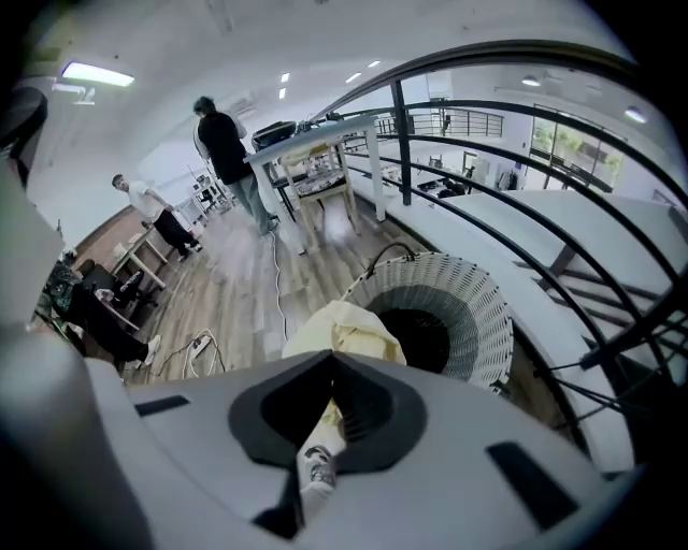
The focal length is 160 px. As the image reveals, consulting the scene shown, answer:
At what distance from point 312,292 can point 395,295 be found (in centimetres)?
56.0

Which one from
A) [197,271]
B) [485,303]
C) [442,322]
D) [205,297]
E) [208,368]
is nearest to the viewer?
[485,303]

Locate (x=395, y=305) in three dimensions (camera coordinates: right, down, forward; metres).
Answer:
(0.217, 0.110, 0.560)

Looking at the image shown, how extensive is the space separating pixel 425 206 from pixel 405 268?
3.082 feet

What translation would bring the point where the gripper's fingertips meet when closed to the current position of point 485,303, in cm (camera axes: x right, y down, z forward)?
(40.0, 2.1, 22.6)

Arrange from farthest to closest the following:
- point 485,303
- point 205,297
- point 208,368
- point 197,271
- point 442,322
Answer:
point 197,271, point 205,297, point 208,368, point 442,322, point 485,303

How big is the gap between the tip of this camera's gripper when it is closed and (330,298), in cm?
80.3

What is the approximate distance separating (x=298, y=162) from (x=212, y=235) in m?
2.44

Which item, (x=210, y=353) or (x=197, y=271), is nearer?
(x=210, y=353)

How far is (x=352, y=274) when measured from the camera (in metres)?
0.98

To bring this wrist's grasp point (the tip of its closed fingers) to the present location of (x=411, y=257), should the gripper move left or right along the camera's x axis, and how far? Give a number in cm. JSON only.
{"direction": "right", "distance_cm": 20.1}

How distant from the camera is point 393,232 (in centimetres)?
113.0

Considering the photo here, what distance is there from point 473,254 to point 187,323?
2.09 metres

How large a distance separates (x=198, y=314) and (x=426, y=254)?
160.9 cm

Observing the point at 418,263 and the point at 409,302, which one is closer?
the point at 418,263

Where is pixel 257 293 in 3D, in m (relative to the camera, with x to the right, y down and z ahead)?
(-0.545, 0.131, 1.084)

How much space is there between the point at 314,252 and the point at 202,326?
3.403 ft

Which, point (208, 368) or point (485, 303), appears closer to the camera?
point (485, 303)

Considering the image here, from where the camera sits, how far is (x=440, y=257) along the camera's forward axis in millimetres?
383

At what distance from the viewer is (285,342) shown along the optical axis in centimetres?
79.1

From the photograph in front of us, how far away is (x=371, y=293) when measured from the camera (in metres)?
0.45

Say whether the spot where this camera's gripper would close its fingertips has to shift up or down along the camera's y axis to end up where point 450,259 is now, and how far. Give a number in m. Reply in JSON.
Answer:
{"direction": "up", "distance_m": 0.095}

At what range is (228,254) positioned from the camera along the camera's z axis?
165.1cm

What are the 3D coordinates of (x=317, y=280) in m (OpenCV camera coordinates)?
(-0.108, 0.035, 1.015)

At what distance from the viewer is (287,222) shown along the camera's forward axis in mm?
1042

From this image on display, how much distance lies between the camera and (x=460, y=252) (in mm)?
736

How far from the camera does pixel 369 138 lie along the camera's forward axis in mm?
796
